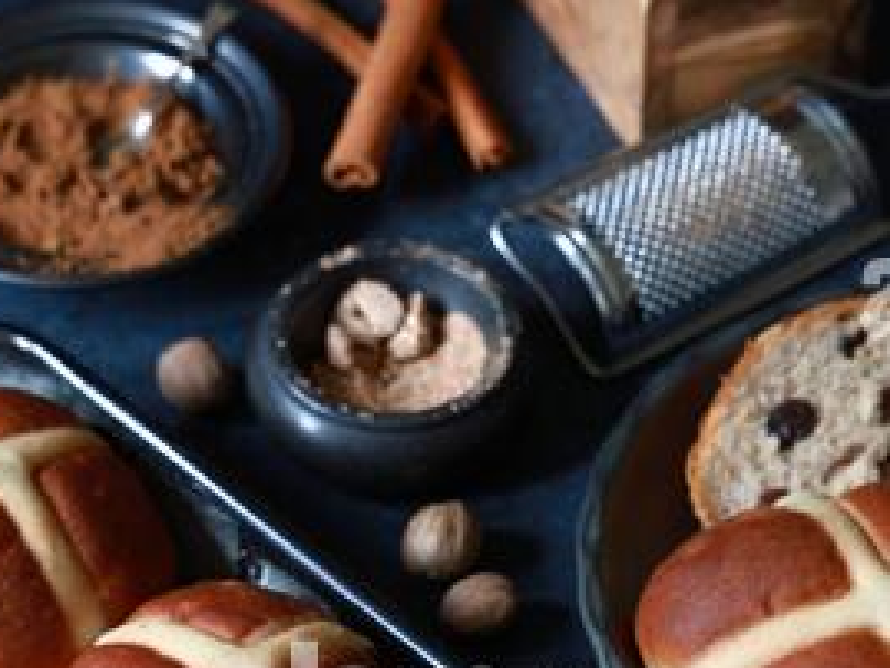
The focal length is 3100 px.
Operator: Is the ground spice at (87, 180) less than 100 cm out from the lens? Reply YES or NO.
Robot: YES
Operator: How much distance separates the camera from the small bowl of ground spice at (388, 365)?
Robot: 73.5 cm
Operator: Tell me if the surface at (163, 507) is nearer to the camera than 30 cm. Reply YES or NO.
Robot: NO
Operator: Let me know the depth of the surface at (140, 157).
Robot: 79.0 cm
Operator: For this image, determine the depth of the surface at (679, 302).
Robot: 75.8 cm
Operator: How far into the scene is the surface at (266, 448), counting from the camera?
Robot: 74.7 cm
